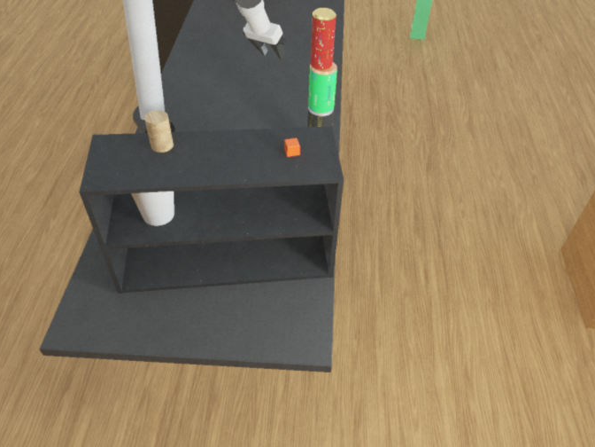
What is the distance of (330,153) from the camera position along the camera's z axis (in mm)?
1111

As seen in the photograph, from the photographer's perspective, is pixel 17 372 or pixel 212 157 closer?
pixel 212 157

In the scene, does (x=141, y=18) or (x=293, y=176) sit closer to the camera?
(x=293, y=176)

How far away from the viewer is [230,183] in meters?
1.047

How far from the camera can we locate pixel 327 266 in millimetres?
1302

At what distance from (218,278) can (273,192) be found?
0.236 metres

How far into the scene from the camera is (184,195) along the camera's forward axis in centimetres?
123.8

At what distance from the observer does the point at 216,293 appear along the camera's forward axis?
1.259 m

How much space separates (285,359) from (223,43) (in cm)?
127.9

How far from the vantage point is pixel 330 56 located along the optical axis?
129.4cm

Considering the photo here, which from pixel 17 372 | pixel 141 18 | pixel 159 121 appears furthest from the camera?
pixel 17 372

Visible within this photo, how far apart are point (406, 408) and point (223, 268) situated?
1.019 metres

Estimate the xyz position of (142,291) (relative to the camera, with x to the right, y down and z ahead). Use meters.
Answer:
(-0.349, 0.152, 1.258)

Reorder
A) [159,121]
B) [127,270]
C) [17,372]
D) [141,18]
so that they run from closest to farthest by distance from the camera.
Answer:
1. [159,121]
2. [141,18]
3. [127,270]
4. [17,372]

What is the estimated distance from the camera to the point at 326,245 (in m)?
1.304

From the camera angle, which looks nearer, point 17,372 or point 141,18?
point 141,18

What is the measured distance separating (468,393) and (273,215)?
47.85 inches

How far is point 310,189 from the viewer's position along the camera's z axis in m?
1.259

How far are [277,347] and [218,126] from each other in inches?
30.47

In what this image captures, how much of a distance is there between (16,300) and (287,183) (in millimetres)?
1641

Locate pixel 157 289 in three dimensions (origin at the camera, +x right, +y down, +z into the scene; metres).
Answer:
(-0.316, 0.149, 1.259)

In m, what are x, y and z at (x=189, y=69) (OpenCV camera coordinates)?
(-0.361, -0.518, 1.874)

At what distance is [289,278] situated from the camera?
1278 mm
